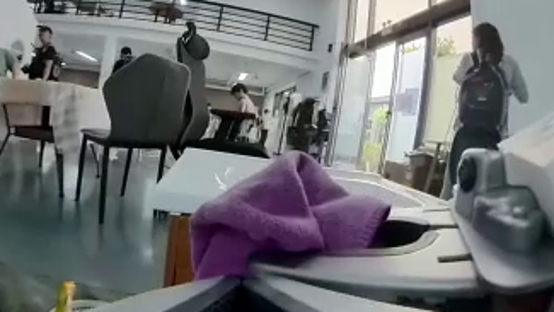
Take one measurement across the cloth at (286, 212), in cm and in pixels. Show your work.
Real span ≈ 4.6 cm
Opposite edges: (274, 159), (295, 251)
Span in pixels = √((295 - 274)² + (251 - 159)²) = 94 px
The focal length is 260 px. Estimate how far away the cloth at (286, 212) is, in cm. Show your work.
Distance from the camera = focal length · real span / span in pixels = 260 · 4.6 / 94 = 12.7 cm
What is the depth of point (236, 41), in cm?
609.3
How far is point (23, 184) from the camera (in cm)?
135.6
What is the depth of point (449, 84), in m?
2.861
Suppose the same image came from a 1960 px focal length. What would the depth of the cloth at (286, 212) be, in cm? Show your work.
Distance from the camera = focal length · real span / span in pixels = 1960 · 4.6 / 94 = 95.9 cm
